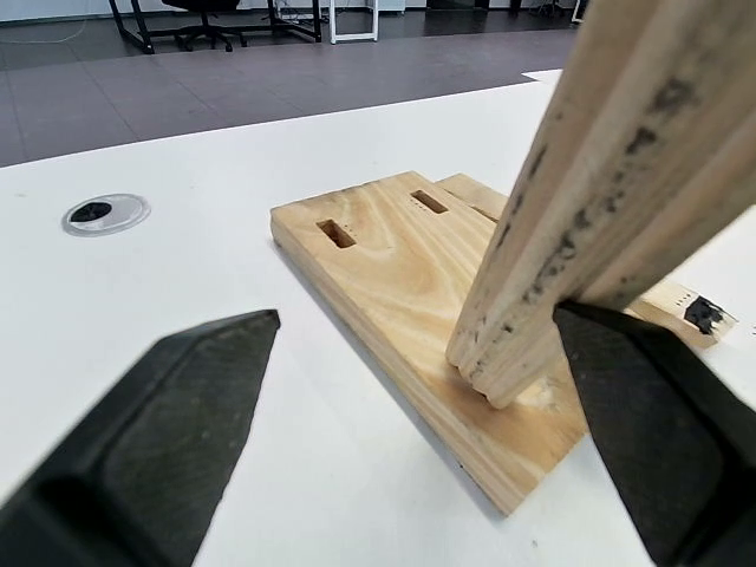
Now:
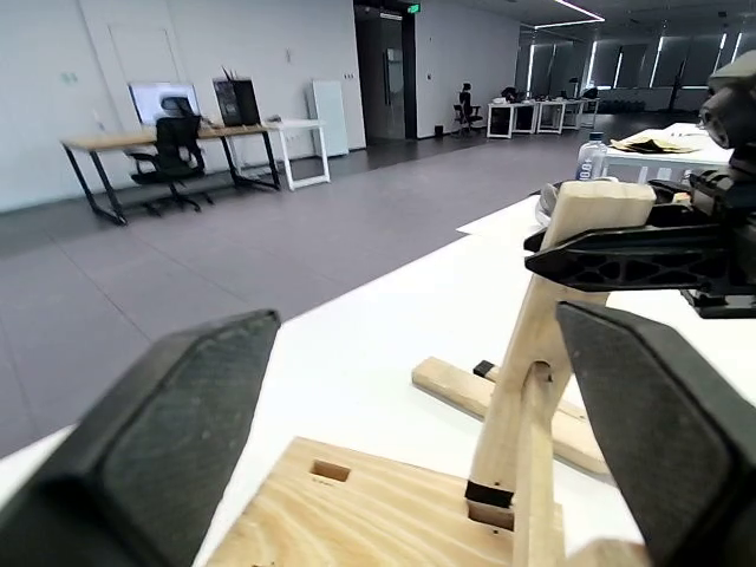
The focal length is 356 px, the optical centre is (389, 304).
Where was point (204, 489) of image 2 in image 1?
on the gripper
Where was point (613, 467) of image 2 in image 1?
on the gripper
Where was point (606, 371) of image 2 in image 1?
on the gripper
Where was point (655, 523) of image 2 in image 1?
on the gripper
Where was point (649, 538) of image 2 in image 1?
on the gripper
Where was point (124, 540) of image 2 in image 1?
on the gripper
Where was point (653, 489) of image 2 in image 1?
on the gripper
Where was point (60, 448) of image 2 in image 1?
on the gripper
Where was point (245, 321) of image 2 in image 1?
on the gripper
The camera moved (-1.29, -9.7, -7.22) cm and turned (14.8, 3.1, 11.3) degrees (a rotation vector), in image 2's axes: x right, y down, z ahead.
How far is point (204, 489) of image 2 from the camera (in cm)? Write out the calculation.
In image 1: it moves with the camera, so can't triangulate
Depth by eye ≈ 5.9 cm
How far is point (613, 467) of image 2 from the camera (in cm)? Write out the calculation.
In image 1: it moves with the camera, so can't triangulate
Depth by eye ≈ 7.4 cm
